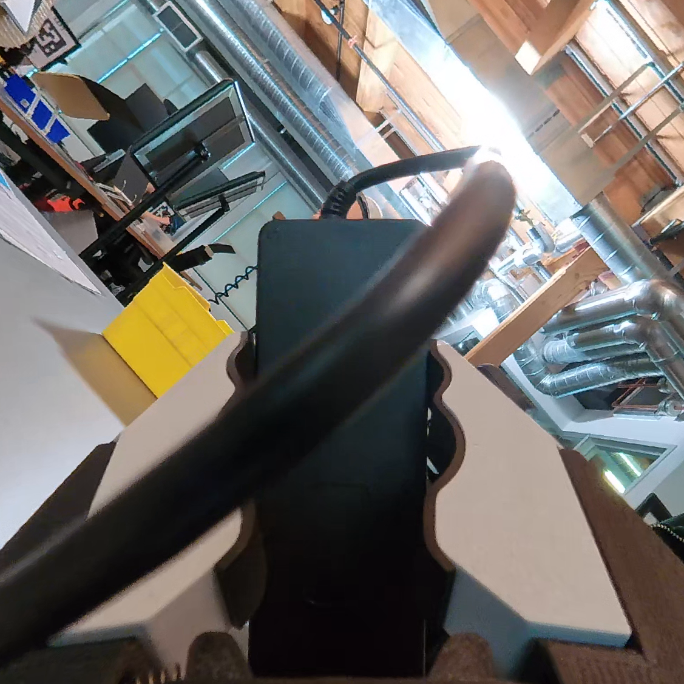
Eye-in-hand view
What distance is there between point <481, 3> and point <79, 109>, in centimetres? 256.9 centimetres
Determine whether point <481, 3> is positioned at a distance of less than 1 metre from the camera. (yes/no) no
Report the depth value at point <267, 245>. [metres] 0.127 metres
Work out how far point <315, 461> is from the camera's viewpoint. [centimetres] 12.5 centimetres
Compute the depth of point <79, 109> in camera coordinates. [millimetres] 2593 millimetres
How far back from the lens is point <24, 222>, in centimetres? 62.6 centimetres
